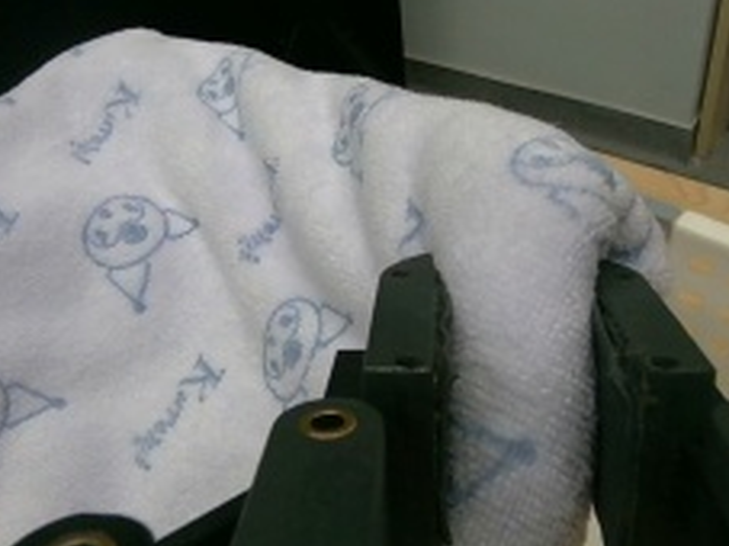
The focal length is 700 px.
Input: 0.067 m — is point (287, 383) closer than that to the camera? Answer yes or no.
Output: No.
Input: 0.3 m — is point (40, 509) closer than that to the camera? Answer yes or no.
Output: Yes.
Input: 3 m — is point (688, 104) closer than that to the camera? Answer yes or no.
Output: Yes.
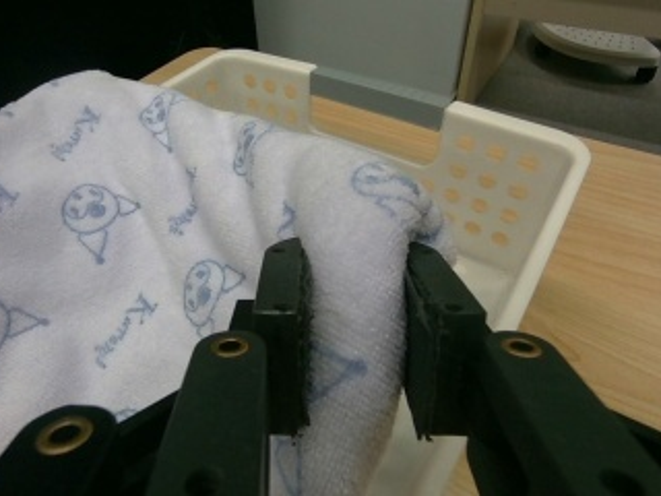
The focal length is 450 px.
Input: 0.058 m — is point (114, 344) closer than that to the camera? Answer yes or no.
Output: No.
Input: 0.1 m — is point (631, 383) closer than that to the camera? Answer yes or no.
Output: No.
Input: 0.026 m — is point (176, 447) closer than that to the camera? Answer yes or no.
Output: No.
